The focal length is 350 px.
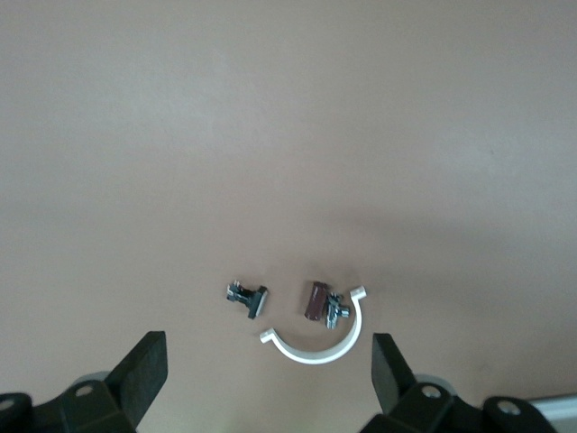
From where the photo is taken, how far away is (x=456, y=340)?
2.036 ft

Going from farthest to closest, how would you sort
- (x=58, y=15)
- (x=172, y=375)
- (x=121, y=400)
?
(x=172, y=375), (x=58, y=15), (x=121, y=400)

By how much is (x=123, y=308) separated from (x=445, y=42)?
693mm

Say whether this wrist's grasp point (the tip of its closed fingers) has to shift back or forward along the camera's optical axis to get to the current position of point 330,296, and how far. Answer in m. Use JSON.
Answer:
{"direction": "forward", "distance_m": 0.433}

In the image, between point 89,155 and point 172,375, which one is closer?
point 89,155

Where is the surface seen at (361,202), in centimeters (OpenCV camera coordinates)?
(11.7, -3.0, 58.1)

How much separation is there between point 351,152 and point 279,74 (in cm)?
16.7

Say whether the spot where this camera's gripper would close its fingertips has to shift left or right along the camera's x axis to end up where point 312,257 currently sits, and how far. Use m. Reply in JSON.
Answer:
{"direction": "right", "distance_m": 0.046}

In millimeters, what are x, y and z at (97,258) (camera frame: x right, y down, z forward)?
(-334, 66, 600)

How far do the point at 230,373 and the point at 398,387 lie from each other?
0.586 metres

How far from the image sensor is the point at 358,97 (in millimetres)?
552

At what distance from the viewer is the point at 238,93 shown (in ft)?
1.810

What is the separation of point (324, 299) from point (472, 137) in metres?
0.358

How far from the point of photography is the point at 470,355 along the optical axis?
0.625 metres

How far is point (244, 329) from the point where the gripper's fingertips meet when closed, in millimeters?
481

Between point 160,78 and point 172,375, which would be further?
point 172,375

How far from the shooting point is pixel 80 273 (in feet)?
1.985

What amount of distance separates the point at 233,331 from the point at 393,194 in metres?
0.367

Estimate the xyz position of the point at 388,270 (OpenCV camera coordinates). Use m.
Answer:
(0.166, 0.086, 0.600)

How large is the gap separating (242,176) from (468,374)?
0.540 m

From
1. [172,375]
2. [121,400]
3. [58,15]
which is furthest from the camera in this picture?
[172,375]

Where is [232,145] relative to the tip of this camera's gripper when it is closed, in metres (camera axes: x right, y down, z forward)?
(-0.086, -0.183, 0.402)

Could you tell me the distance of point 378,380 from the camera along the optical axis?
13.7cm

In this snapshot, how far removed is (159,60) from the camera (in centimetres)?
54.4

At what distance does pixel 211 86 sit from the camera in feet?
1.805

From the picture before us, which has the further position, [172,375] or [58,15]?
[172,375]

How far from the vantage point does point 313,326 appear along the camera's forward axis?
2.029ft
